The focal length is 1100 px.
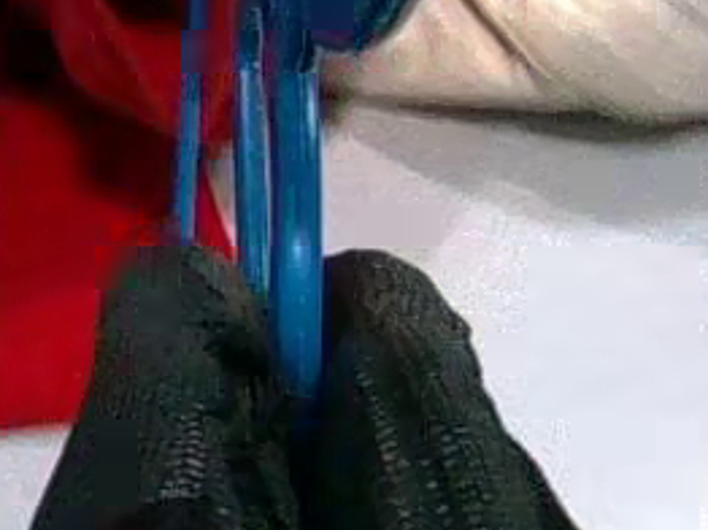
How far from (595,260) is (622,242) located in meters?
0.013

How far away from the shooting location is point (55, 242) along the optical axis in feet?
0.853

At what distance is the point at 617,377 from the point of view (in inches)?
11.12

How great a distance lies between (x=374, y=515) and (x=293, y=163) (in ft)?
0.101

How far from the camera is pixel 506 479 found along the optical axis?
0.229 ft

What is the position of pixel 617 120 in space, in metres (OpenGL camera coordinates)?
(0.082, 0.046, -0.360)

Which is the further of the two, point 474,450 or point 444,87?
point 444,87

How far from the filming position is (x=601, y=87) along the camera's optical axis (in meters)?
0.329

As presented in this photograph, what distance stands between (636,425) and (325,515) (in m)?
0.213

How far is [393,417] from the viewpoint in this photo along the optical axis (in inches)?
2.86

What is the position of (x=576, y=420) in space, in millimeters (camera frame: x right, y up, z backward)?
(51, -36, -270)

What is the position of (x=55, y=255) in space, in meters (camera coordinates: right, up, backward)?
(-0.072, 0.002, -0.257)

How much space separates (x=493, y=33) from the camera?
32.9 centimetres

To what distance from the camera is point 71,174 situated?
0.270m

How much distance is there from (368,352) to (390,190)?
0.242 metres

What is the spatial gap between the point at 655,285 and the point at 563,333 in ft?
0.118

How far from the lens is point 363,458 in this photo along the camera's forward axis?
0.071 meters

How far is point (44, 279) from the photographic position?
9.94 inches
